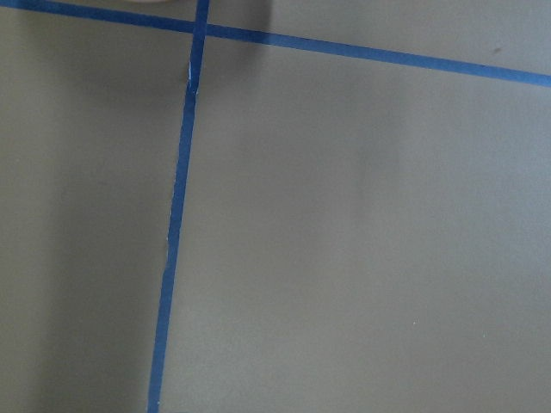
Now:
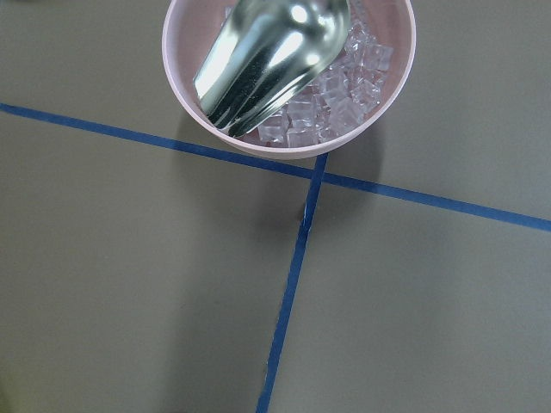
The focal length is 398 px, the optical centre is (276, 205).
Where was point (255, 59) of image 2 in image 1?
out of view
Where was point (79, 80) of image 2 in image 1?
out of view
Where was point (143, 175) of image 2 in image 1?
out of view
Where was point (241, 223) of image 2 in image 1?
[117, 92]
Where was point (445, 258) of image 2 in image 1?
[344, 110]
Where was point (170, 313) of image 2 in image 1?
[50, 202]
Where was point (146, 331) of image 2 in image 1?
[26, 224]
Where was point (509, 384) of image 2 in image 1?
[408, 227]
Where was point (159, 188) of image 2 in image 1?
[10, 59]
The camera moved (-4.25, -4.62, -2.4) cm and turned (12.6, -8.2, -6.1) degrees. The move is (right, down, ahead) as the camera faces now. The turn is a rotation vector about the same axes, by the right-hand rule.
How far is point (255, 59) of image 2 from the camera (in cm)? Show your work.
Match in image 1: out of view, so can't triangulate
Depth ≈ 33.6 cm
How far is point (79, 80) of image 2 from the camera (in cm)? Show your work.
Match in image 1: out of view, so can't triangulate
Depth ≈ 42.8 cm
